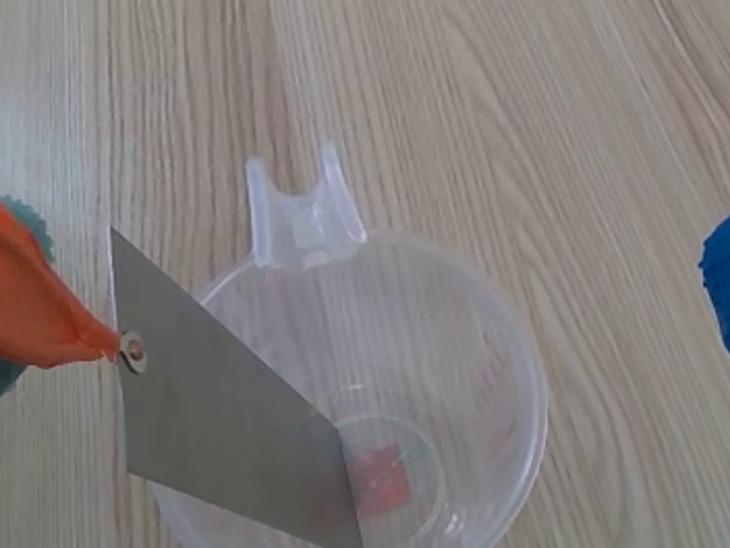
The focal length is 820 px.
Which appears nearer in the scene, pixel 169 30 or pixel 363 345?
pixel 363 345

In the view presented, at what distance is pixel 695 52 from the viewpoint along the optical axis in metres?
0.339

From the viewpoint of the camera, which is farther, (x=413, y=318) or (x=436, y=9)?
(x=436, y=9)

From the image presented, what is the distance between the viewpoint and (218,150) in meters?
0.335

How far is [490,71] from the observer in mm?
343

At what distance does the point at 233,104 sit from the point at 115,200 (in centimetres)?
6.2

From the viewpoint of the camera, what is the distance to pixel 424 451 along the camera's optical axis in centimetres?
27.4

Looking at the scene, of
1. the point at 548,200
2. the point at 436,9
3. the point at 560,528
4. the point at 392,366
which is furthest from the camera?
the point at 436,9

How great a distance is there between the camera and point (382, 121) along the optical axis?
1.101ft

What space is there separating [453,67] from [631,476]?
0.183m

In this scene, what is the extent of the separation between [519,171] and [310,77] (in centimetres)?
10.0

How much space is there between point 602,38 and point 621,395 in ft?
0.535

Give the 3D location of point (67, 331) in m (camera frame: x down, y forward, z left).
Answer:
(0.007, 0.100, 0.035)

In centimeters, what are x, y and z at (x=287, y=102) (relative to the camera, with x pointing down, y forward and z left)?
(-7.2, 34.4, 3.2)

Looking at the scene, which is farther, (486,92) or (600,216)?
(486,92)

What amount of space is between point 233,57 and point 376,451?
0.184 metres

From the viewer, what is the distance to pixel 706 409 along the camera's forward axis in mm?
273

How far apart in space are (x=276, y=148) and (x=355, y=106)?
0.123 ft

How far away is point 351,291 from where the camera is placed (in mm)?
303

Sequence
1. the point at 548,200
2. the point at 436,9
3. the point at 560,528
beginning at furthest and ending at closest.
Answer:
the point at 436,9
the point at 548,200
the point at 560,528

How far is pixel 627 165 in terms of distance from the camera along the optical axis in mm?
317

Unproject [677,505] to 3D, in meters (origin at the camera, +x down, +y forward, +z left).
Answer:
(0.076, 0.261, -0.102)

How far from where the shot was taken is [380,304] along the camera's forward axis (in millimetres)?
299
